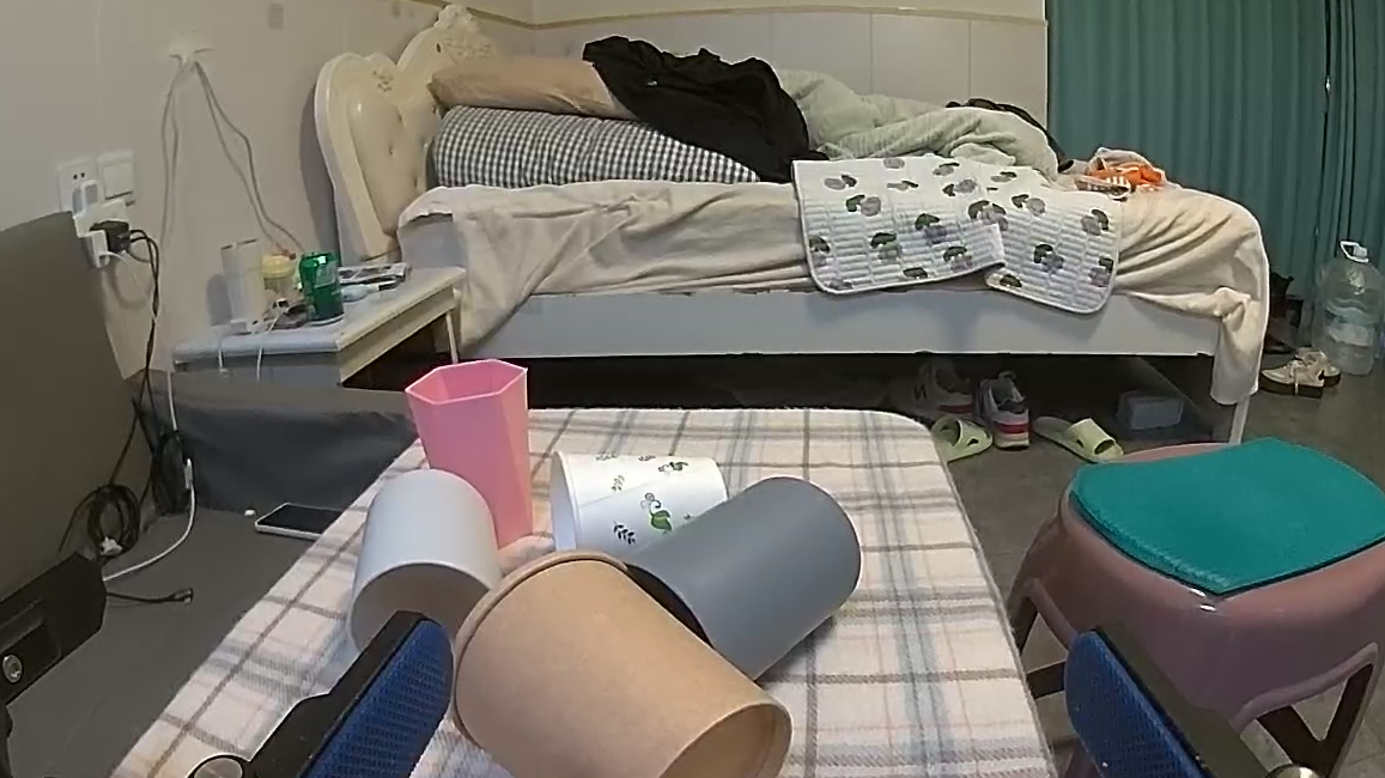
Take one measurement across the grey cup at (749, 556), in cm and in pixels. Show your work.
True span ~ 6.6 cm
Endpoints: (709, 511), (813, 629)
Span in pixels = sqrt((813 - 709)**2 + (629 - 511)**2) = 157 px
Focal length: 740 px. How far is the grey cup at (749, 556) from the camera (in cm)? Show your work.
Depth = focal length * true span / span in pixels = 740 * 6.6 / 157 = 31.1 cm
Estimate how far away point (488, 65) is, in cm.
168.0
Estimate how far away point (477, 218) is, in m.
1.448
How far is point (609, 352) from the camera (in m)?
1.510
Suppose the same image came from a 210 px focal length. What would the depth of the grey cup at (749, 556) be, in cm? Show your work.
Depth = focal length * true span / span in pixels = 210 * 6.6 / 157 = 8.8 cm
